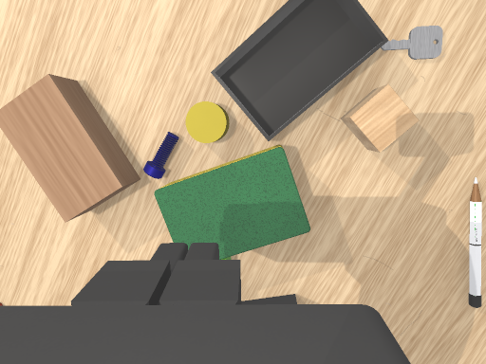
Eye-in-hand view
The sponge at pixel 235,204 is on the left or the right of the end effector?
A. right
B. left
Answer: A. right
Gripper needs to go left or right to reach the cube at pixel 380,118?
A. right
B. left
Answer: A. right
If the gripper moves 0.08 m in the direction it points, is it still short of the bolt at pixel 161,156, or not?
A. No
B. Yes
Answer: B. Yes
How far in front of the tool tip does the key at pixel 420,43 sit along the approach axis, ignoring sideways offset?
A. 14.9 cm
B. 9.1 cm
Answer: A. 14.9 cm
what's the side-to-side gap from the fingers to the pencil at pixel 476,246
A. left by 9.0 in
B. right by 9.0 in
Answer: B. right by 9.0 in
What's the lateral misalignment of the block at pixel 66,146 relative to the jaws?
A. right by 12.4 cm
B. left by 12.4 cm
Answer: B. left by 12.4 cm
